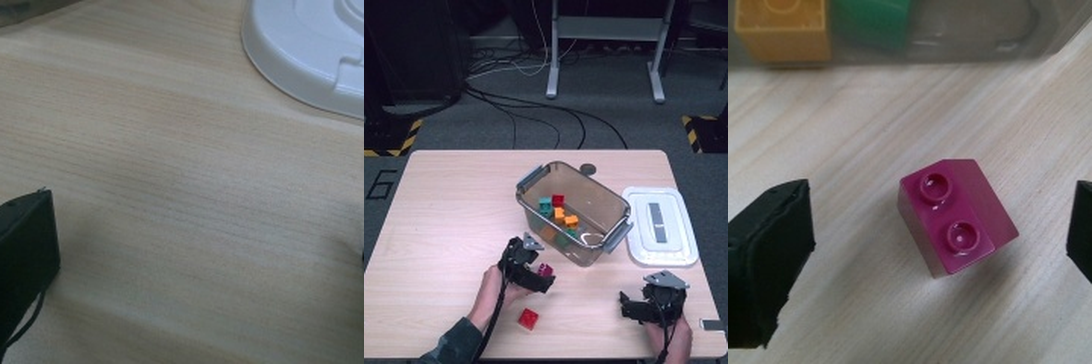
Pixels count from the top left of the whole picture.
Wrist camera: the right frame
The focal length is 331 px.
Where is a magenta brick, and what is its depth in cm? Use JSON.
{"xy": [957, 217], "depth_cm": 9.8}
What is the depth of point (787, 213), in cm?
8.0
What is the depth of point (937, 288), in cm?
11.9
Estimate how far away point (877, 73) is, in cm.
14.6
